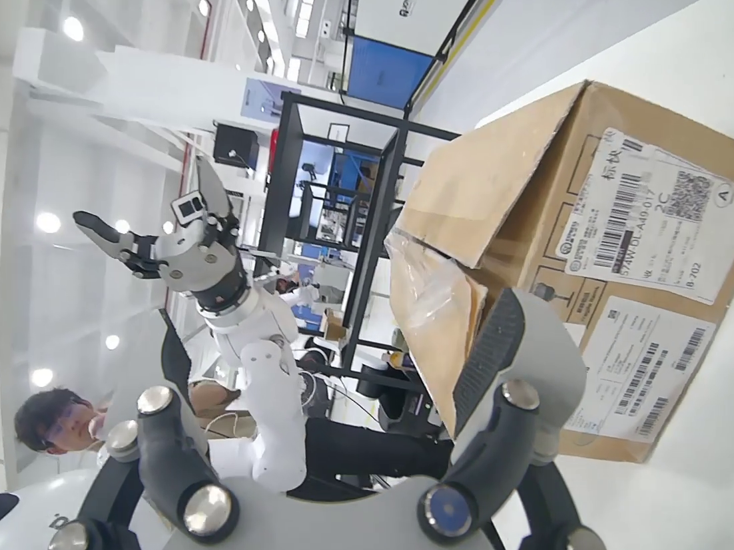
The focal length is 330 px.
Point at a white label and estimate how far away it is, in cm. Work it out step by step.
Location: (653, 219)
Edge pixels: (632, 284), (684, 160)
Apparent size = √((684 - 632)² + (284 - 160)²) = 134 px
Actual size ≈ 8.1 cm
Distance from the camera = focal length × actual size / apparent size = 330 × 8.1 / 134 = 19.9 cm
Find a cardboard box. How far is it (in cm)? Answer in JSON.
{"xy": [593, 200], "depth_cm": 18.6}
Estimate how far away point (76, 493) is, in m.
0.386
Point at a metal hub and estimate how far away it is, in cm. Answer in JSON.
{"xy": [69, 541], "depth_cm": 6.1}
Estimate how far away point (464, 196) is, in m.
0.278
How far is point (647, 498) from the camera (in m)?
0.232
